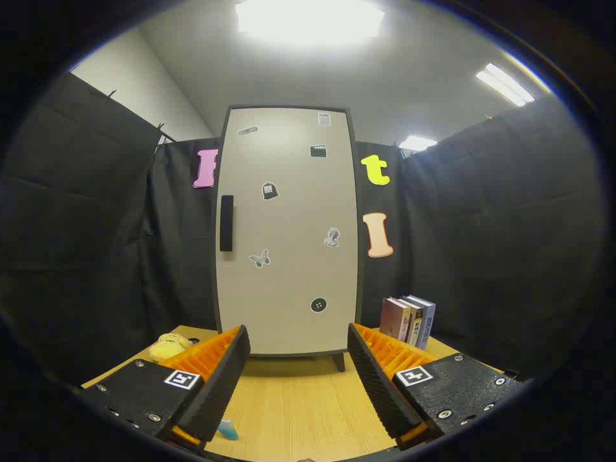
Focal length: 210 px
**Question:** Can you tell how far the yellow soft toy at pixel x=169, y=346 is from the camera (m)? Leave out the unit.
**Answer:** 0.466

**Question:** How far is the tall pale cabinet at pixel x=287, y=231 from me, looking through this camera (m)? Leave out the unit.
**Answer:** 0.477

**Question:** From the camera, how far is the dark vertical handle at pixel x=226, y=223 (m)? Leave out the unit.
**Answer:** 0.449

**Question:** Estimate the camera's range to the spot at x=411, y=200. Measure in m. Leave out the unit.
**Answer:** 1.242

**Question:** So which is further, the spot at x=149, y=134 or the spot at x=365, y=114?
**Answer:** spot at x=365, y=114

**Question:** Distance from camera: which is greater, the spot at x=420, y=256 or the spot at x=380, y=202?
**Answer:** spot at x=380, y=202

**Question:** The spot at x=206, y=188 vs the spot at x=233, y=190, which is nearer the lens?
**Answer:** spot at x=233, y=190

